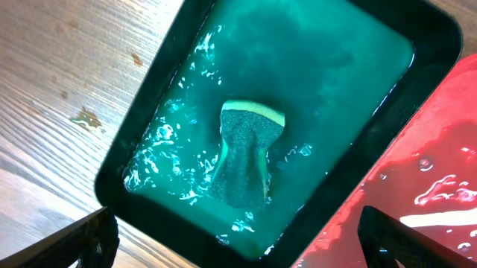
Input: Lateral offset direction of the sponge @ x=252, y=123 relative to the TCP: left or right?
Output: right
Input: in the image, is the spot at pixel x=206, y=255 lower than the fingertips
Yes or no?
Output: yes
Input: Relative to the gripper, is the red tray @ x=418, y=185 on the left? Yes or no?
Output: no
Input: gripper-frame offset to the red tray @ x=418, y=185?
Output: right: 0.167 meters, down: 0.069 meters and forward: 0.109 meters
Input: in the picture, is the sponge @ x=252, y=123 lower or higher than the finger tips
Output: higher
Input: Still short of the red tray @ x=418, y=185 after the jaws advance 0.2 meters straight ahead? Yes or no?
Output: no
